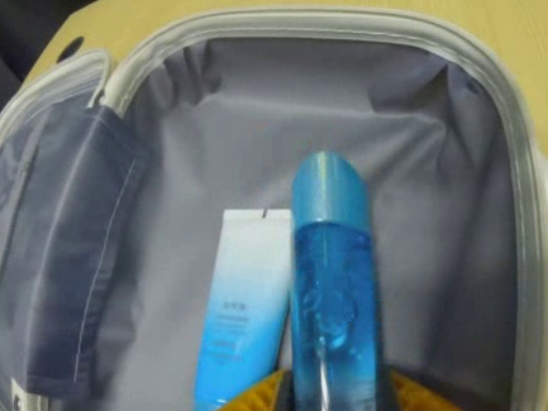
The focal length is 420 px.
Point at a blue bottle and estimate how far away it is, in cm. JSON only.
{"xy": [336, 286], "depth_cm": 15.5}
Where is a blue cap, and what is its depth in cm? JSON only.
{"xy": [329, 191], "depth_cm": 18.1}
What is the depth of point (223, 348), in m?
0.18
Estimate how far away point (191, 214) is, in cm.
24.1
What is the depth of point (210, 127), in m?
0.26
